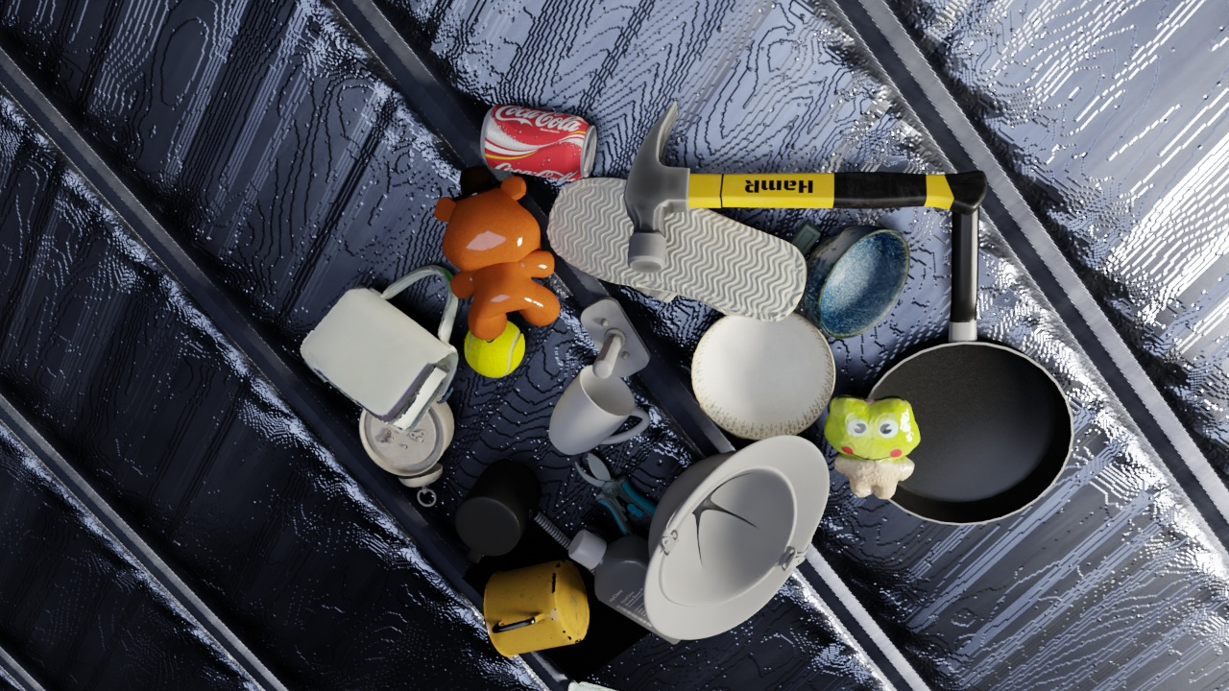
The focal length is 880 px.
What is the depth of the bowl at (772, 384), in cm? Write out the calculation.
Opposite edges: (690, 375), (836, 375)
Actual size ≈ 15.0 cm
Apparent size = 836 - 690 = 146 px
Depth = focal length × actual size / apparent size = 880 × 15.0 / 146 = 90.4 cm
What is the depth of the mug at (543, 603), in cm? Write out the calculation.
Opposite edges: (483, 618), (587, 597)
Actual size ≈ 12.4 cm
Apparent size = √((587 - 483)² + (618 - 597)²) = 106 px
Depth = focal length × actual size / apparent size = 880 × 12.4 / 106 = 102.9 cm
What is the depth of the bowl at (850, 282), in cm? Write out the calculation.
Opposite edges: (855, 225), (855, 336)
Actual size ≈ 10.7 cm
Apparent size = 336 - 225 = 111 px
Depth = focal length × actual size / apparent size = 880 × 10.7 / 111 = 84.8 cm
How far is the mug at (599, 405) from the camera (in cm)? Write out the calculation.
Opposite edges: (551, 443), (629, 388)
Actual size ≈ 10.6 cm
Apparent size = √((629 - 551)² + (443 - 388)²) = 95 px
Depth = focal length × actual size / apparent size = 880 × 10.6 / 95 = 98.2 cm
